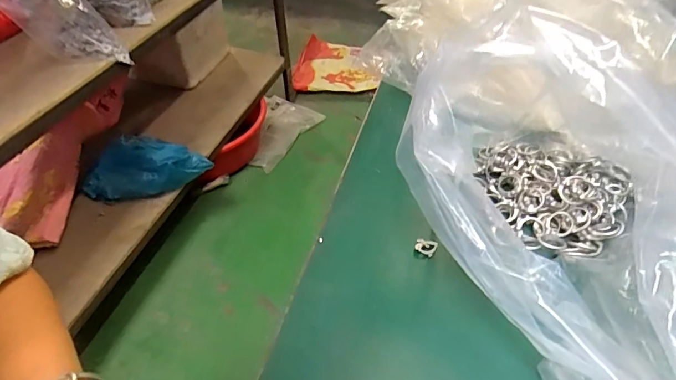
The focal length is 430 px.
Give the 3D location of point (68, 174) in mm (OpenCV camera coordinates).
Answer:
(-668, -39, 1056)

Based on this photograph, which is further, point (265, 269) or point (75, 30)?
point (265, 269)

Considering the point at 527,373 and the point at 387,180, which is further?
the point at 387,180

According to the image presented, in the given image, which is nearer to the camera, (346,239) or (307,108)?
(346,239)

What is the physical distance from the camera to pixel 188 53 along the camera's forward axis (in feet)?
4.569

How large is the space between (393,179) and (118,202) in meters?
0.887

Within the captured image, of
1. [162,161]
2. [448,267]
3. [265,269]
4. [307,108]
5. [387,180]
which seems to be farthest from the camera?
[307,108]

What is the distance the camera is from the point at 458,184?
249mm

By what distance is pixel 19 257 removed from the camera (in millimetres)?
299

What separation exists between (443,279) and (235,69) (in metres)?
1.300

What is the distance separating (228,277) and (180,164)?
32.8 cm

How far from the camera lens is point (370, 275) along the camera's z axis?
340 mm

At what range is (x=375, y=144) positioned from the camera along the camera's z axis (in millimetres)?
421

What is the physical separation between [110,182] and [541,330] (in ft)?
3.408

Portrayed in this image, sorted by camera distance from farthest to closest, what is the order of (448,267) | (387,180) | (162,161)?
(162,161)
(387,180)
(448,267)

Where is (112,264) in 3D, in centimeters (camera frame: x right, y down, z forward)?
(-49.8, 16.4, 94.0)

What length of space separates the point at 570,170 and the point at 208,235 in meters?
1.073

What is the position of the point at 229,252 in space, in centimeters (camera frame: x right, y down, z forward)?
(-30.6, 17.5, 119.9)

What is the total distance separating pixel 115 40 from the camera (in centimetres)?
82.6

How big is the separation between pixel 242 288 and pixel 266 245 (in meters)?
0.139

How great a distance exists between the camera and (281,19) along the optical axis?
1.698m

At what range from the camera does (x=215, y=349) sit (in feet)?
3.197

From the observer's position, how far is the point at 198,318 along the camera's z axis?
1050 millimetres
